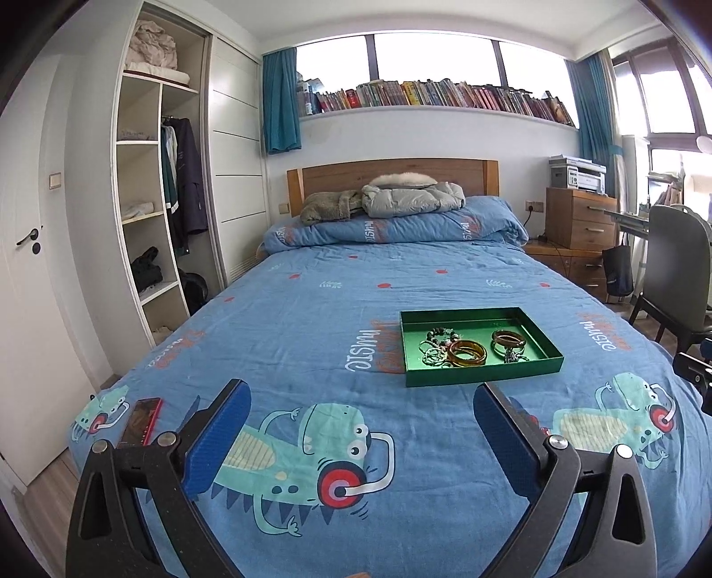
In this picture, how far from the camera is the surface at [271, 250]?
Approximately 153cm.
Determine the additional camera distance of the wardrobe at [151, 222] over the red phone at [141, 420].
Around 70cm, I think.
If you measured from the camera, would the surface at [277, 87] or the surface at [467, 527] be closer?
The surface at [467, 527].
